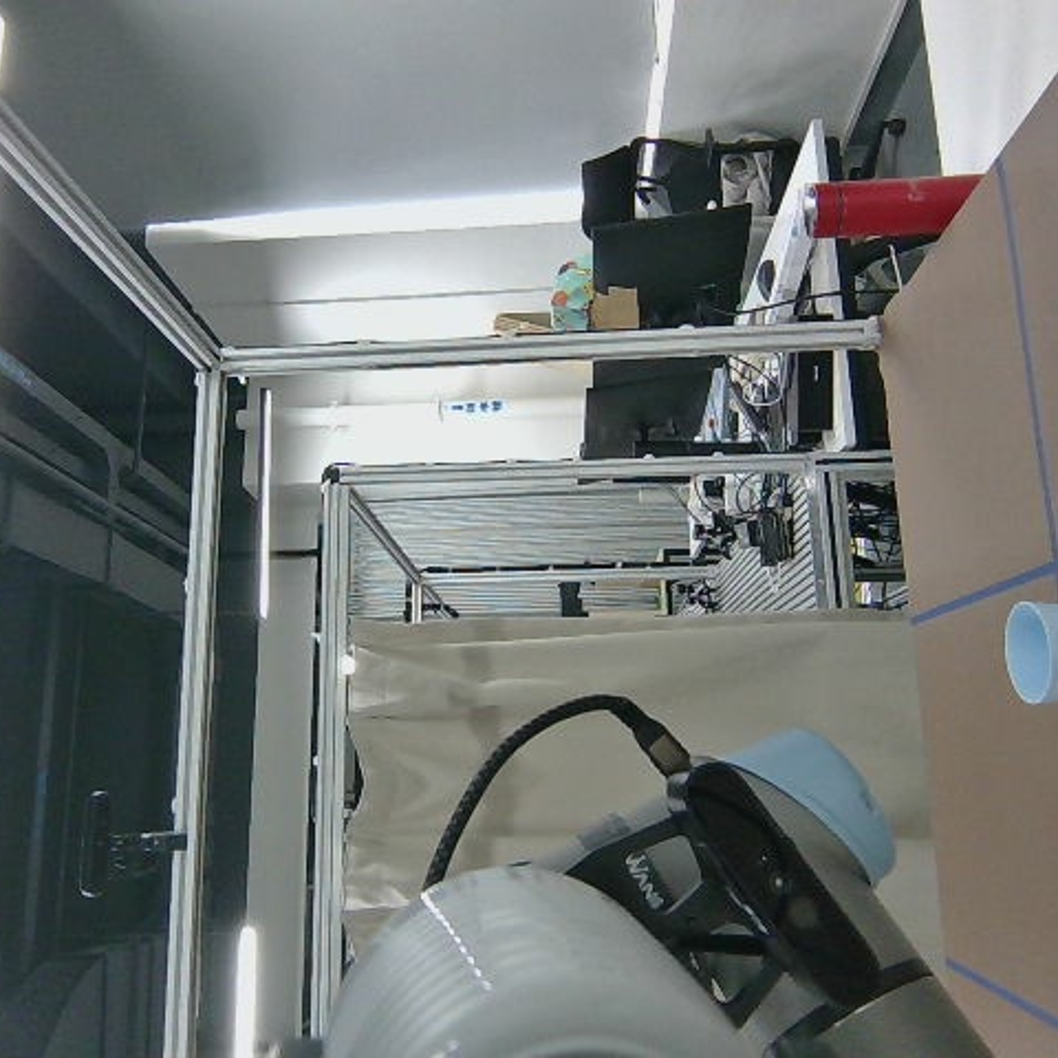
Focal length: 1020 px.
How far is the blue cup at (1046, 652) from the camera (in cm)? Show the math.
Real span ≈ 6.9 cm
Opposite edges: (1044, 605), (1049, 702)
Span in the image = √((1049 - 1044)² + (702 - 605)²) = 97 px
Distance from the camera = focal length · real span / span in the image = 1020 · 6.9 / 97 = 72.6 cm
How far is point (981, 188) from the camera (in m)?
1.013
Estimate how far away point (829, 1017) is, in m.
0.322
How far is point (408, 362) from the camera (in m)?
1.402
